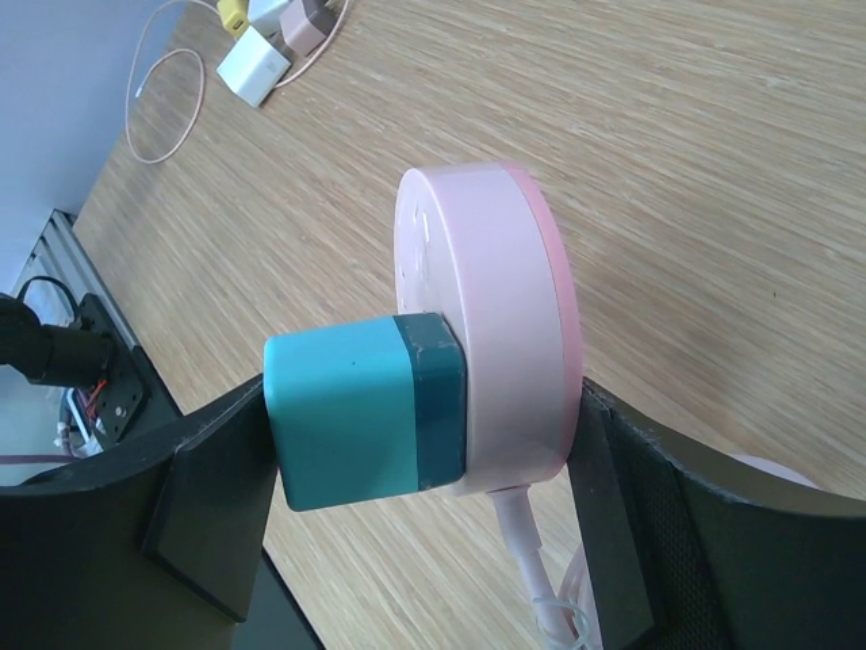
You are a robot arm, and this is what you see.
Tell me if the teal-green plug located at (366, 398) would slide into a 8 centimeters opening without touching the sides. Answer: Yes.
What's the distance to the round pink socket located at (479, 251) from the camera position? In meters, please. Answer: 0.121 meters.
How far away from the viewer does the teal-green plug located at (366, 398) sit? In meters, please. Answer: 0.115 meters.
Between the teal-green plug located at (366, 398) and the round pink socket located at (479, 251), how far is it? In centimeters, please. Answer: 4.2 centimeters.
